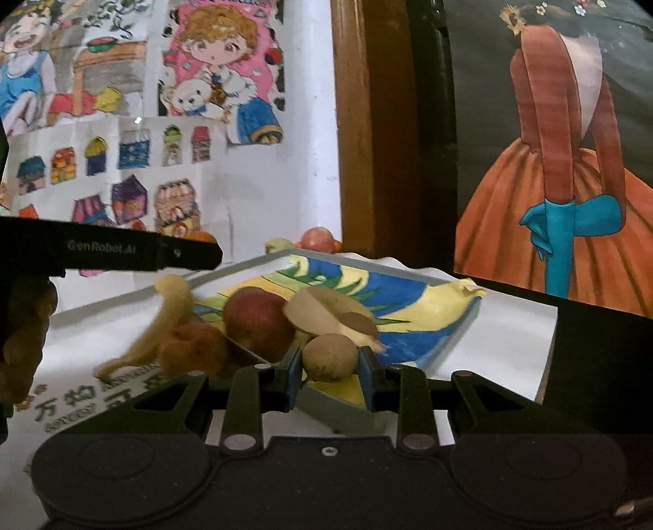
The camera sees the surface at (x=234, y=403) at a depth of 2.8 inches.
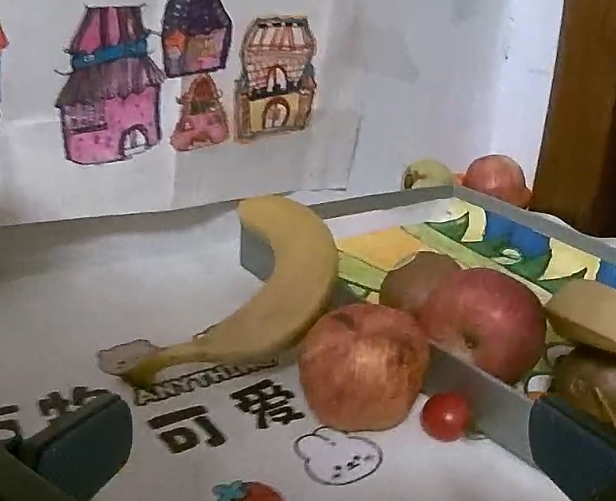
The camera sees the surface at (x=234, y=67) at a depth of 18.0 inches.
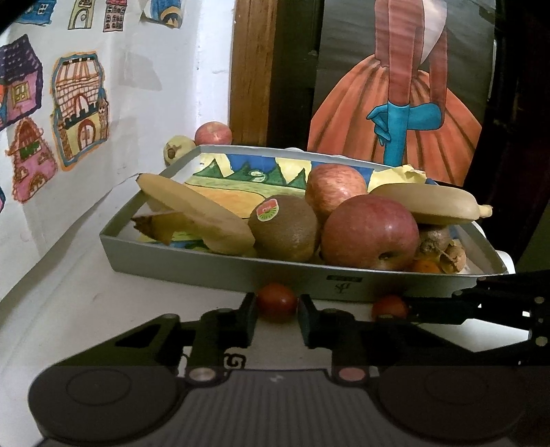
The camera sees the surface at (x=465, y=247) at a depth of 8.9 inches.
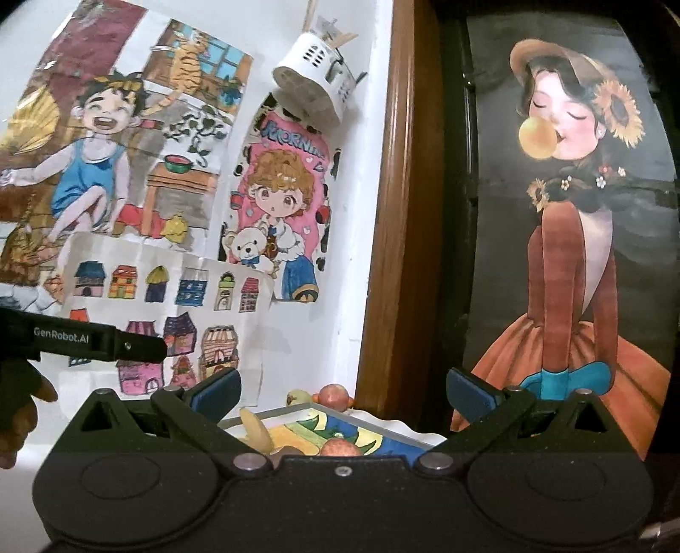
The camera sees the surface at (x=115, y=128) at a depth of 12.4 inches.
